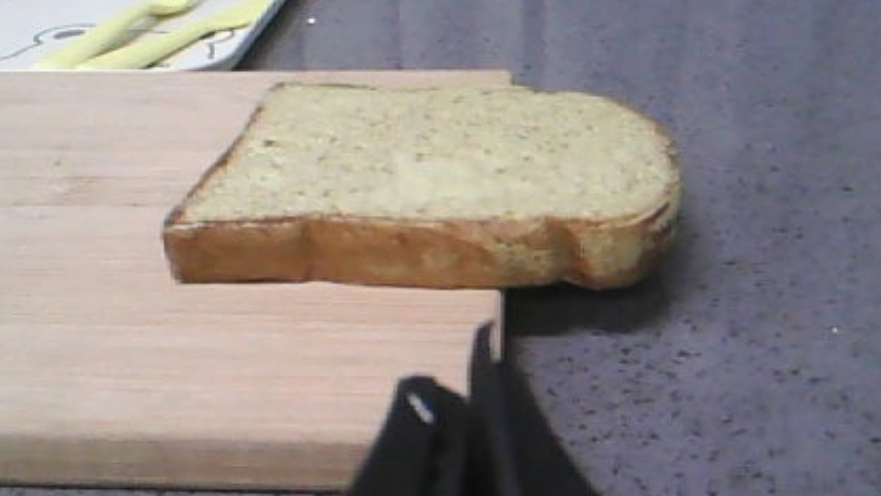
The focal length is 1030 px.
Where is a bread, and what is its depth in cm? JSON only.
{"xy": [436, 186], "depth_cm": 29.7}
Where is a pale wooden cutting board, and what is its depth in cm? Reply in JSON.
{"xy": [30, 276], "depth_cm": 29.3}
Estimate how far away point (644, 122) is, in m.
0.339
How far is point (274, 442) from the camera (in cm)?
22.7
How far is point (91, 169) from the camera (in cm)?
35.9
